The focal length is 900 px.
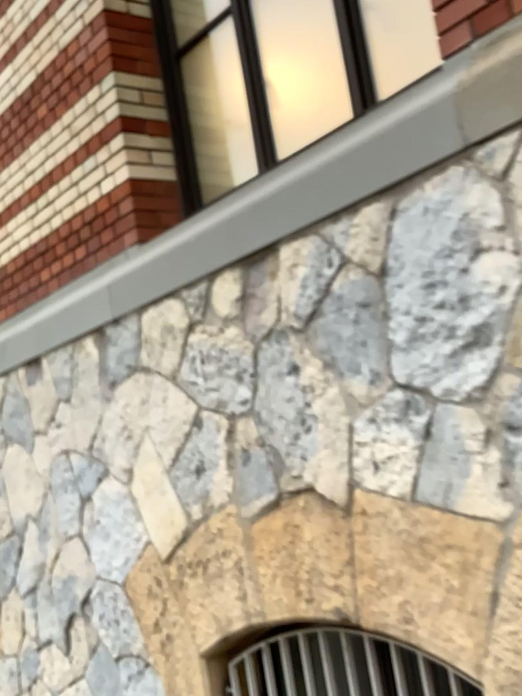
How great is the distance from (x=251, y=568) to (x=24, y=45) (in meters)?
3.01

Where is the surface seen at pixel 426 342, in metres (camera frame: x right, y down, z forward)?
(0.44, -0.01, 2.39)

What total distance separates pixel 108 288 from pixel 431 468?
6.10ft

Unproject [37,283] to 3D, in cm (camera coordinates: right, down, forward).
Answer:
(-114, -33, 466)

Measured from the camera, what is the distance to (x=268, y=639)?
3135mm

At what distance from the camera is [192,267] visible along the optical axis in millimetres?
3297

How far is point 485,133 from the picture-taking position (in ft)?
7.25

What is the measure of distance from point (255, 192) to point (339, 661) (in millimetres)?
1548

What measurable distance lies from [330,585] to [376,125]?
1386 mm

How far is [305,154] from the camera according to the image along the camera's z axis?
287 centimetres

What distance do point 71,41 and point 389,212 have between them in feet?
7.90

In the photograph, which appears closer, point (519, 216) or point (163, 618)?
point (519, 216)

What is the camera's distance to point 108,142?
406 centimetres

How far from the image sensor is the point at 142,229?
3.88 meters

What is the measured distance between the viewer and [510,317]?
2.18 metres

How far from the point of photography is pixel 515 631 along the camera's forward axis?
221cm

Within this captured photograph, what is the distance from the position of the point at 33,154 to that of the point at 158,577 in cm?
227

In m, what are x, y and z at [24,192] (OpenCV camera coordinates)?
(-1.21, -0.80, 4.68)

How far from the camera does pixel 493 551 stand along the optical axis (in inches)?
88.7
